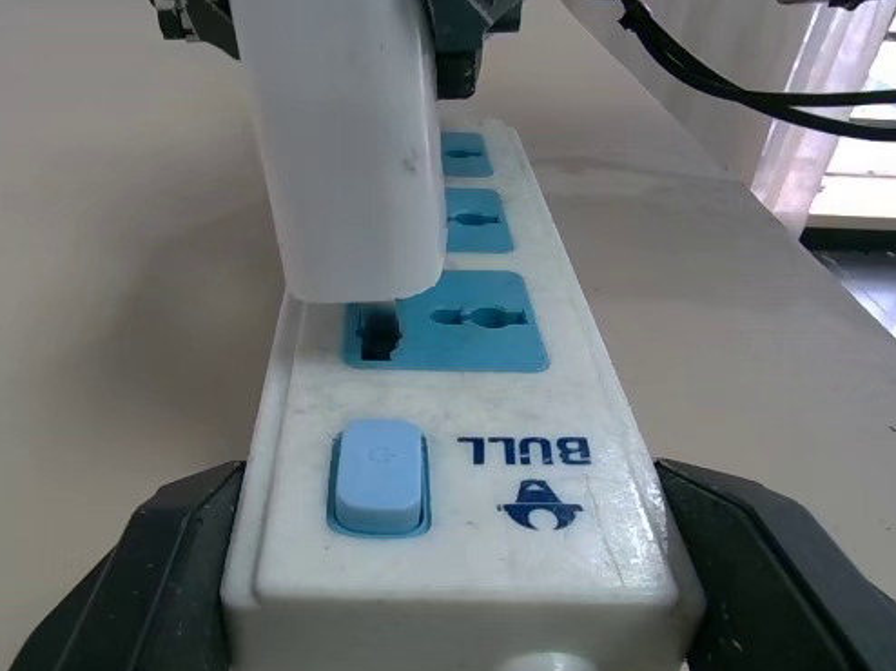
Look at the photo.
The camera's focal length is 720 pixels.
Operator: Test: the blue switch width greater than 2.3 cm?
A: Yes
B: No
Robot: B
Operator: What's the camera depth reading for the charger?
A: 42.5 cm
B: 24.8 cm
C: 8.5 cm
D: 14.5 cm
Robot: C
